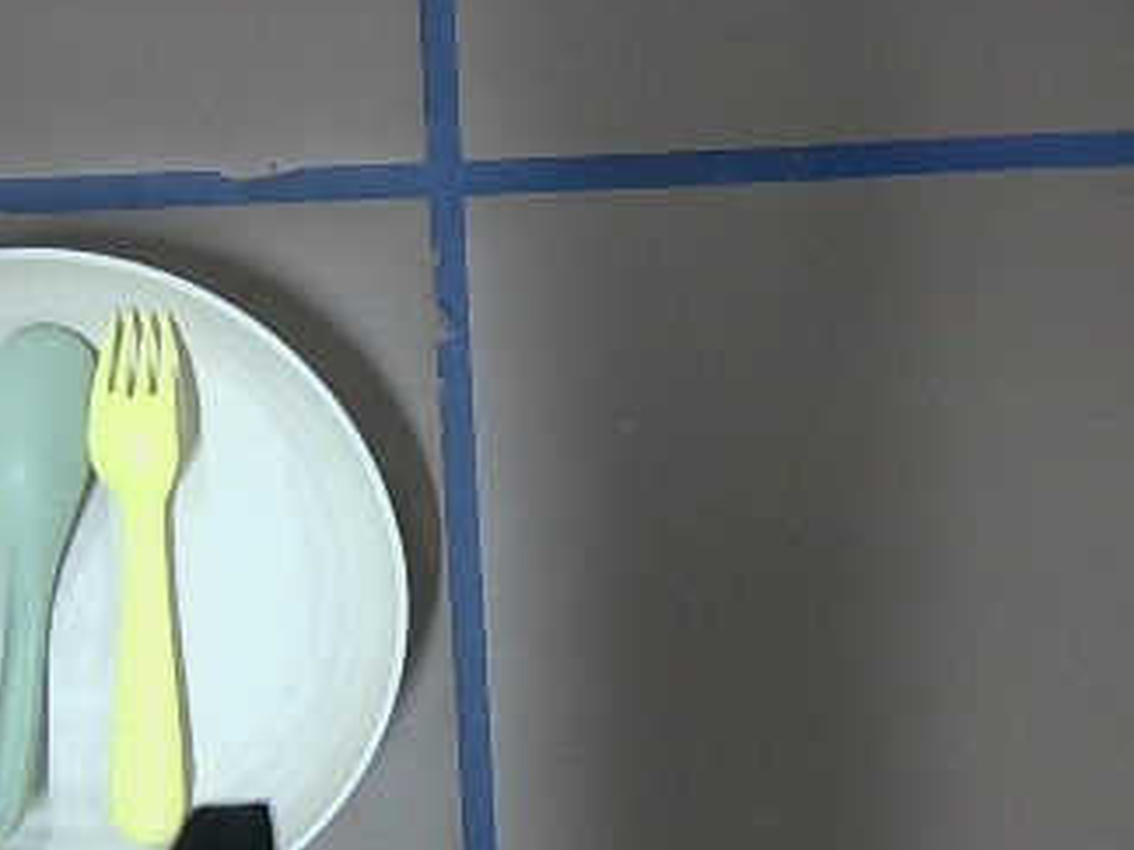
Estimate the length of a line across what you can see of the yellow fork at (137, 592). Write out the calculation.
Actual span ≈ 15.8 cm
Edge pixels: (133, 312), (142, 840)
Apparent span = √((142 - 133)² + (840 - 312)²) = 528 px
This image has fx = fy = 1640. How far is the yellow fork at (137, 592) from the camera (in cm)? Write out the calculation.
Depth = focal length × actual span / apparent span = 1640 × 15.8 / 528 = 49.1 cm
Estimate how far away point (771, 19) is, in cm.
46.1
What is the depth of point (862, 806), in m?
0.505
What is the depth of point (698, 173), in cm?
46.9
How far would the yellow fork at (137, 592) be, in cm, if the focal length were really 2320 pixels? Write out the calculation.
Depth = focal length × actual span / apparent span = 2320 × 15.8 / 528 = 69.4 cm
